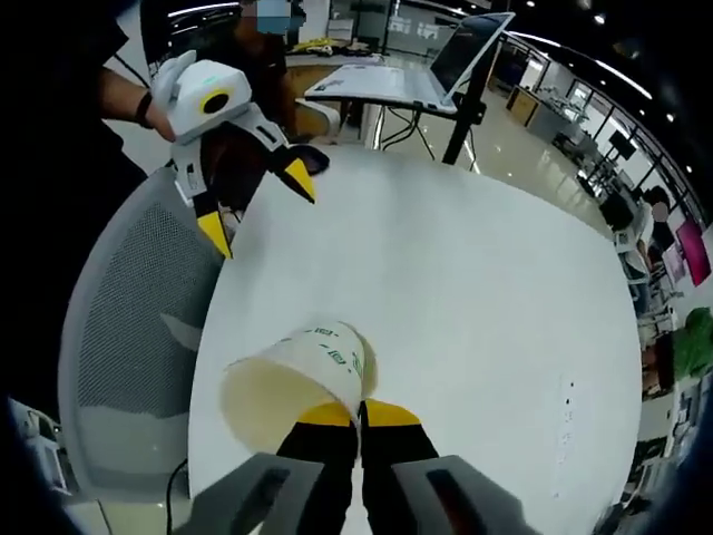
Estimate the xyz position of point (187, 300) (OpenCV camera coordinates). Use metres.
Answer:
(-0.272, 0.021, 0.304)

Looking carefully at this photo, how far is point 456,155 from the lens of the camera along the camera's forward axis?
0.50m

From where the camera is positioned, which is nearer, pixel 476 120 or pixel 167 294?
pixel 167 294

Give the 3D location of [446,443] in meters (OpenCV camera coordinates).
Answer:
(0.112, 0.198, 0.234)

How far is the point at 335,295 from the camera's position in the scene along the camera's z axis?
302 millimetres

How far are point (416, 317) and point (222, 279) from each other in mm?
275

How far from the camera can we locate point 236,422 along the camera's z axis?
8.9 centimetres

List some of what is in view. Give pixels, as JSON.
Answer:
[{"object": "cup", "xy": [292, 373]}]

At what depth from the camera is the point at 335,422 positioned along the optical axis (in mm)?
84

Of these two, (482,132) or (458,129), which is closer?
(458,129)

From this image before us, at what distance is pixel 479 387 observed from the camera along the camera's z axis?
26.7 cm

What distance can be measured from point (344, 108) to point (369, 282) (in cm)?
190.8

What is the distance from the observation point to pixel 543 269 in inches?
14.50

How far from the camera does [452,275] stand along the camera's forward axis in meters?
0.33

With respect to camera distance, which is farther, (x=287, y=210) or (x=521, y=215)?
(x=521, y=215)

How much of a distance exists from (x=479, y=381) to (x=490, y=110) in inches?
176.04

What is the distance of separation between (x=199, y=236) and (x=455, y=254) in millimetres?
407

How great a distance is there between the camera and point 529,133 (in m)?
2.60
